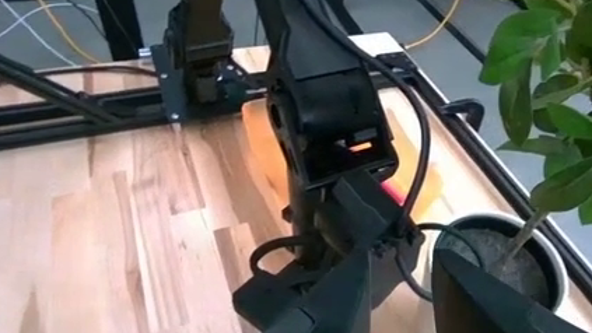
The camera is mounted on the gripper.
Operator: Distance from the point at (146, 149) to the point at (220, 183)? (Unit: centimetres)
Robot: The distance is about 13.1 centimetres.
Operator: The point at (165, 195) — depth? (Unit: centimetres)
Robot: Somewhere near 63.5 centimetres.
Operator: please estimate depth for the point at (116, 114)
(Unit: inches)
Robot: The depth is 28.2 inches.
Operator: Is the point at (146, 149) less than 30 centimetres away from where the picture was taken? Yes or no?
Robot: No
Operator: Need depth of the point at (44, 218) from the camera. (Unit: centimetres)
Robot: That's 60.2 centimetres.
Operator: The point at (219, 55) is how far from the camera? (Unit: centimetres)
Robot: I'd estimate 66.3 centimetres.
